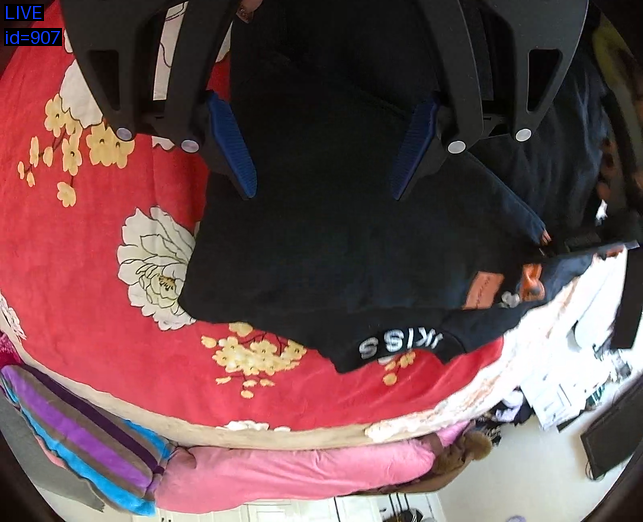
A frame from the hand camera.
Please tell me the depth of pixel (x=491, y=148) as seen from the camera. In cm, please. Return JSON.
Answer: {"answer_cm": 12.1}
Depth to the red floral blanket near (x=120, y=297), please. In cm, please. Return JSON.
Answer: {"answer_cm": 15.4}
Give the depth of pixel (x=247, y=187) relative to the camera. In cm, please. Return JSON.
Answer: {"answer_cm": 10.0}
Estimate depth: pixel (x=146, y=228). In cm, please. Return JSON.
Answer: {"answer_cm": 13.0}
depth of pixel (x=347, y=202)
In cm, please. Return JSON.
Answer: {"answer_cm": 13.1}
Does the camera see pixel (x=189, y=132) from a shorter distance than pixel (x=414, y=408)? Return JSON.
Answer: {"answer": true}
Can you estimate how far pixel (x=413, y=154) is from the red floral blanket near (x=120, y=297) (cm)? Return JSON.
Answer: {"answer_cm": 23.0}
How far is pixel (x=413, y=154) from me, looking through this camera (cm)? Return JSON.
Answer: {"answer_cm": 8.1}
